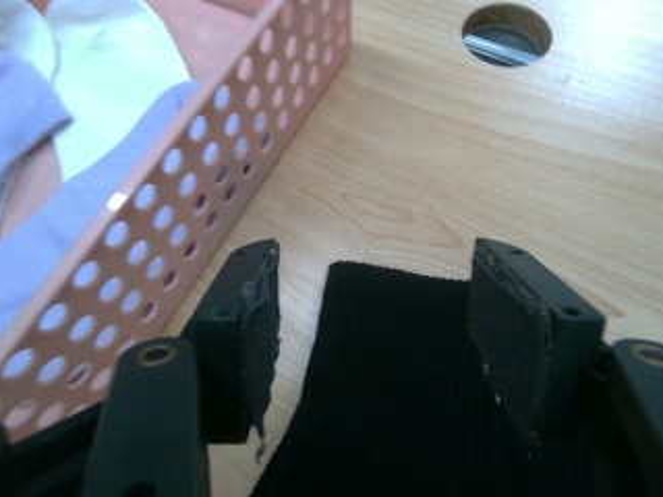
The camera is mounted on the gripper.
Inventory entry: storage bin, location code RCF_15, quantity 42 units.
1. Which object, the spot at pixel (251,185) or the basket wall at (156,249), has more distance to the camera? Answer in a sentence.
Looking at the spot at pixel (251,185) and the basket wall at (156,249), the one further back is the spot at pixel (251,185).
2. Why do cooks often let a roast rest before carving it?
Resting helps the meat keep more of its juices when it is cut.
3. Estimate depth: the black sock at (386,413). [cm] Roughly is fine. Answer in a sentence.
The black sock at (386,413) sits 17 cm from the camera.
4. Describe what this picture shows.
A gripper with two dark jaws is over a black ribbed cloth item on a light wooden surface, beside a pink basket with holes in its side that holds pale and lavender fabric items.
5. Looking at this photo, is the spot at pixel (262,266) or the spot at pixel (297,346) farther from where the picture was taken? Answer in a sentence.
Of the spot at pixel (262,266) and the spot at pixel (297,346), the one with the larger depth is the spot at pixel (297,346).
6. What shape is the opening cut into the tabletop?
Round
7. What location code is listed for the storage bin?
The storage bin's location code is RCF_15.
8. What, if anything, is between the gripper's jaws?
Black ribbed fabric, not clearly gripped
